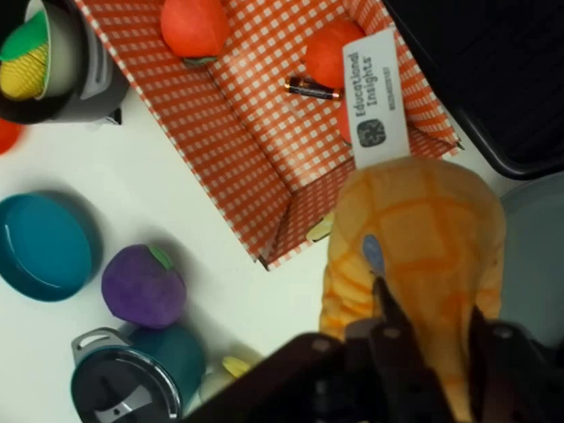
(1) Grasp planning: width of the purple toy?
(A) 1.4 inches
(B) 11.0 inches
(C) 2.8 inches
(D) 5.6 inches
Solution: (C)
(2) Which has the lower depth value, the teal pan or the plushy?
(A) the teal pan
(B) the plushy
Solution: (B)
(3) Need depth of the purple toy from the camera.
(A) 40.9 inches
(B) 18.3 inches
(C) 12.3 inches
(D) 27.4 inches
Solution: (B)
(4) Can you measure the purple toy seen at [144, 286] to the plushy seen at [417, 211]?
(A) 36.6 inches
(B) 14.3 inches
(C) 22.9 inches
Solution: (B)
